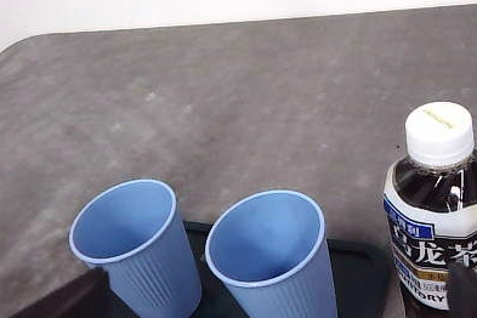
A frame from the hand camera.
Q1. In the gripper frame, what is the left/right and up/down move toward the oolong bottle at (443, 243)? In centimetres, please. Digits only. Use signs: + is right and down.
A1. 8.0, 6.7

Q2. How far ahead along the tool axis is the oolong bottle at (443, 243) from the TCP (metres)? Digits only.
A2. 0.128

